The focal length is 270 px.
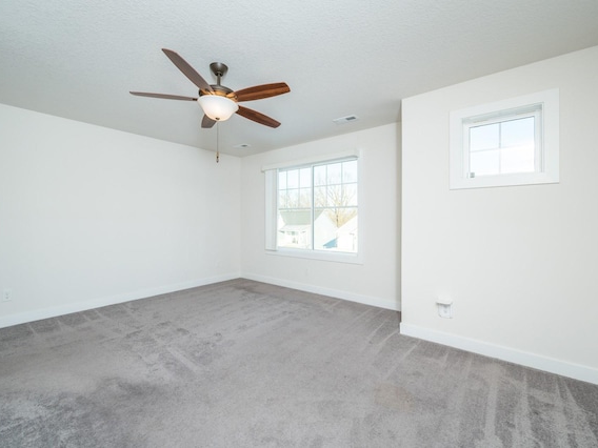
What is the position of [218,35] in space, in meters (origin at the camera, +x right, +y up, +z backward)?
(-0.58, 1.36, -1.92)

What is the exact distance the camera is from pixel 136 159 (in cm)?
422

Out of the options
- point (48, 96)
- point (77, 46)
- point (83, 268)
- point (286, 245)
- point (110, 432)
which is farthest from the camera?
point (286, 245)

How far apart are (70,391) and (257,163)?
14.5 ft

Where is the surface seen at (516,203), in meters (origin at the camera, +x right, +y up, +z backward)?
(1.92, 0.18, -2.37)

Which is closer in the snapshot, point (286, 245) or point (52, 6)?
point (52, 6)

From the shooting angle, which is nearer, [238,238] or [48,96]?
[48,96]

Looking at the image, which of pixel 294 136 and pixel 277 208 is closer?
pixel 294 136

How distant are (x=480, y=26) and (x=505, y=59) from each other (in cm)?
59

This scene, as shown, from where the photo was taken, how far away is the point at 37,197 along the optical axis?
11.0ft

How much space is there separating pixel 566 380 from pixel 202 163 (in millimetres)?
5472

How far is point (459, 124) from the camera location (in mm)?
2615

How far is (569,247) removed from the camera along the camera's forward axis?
2165 mm

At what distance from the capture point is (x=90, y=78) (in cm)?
250

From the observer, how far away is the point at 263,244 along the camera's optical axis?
5.37m

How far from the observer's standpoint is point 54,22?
181 cm

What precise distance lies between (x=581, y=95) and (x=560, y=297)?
1.62 meters

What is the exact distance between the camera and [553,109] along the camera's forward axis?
2.20m

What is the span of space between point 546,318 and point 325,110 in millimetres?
2985

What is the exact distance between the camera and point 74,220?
3631 mm

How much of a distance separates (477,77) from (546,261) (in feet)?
5.78

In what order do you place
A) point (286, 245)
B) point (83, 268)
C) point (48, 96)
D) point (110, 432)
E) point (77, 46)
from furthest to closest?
point (286, 245) > point (83, 268) > point (48, 96) > point (77, 46) > point (110, 432)

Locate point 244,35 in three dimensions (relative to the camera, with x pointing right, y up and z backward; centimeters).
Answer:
(-39, 136, -192)
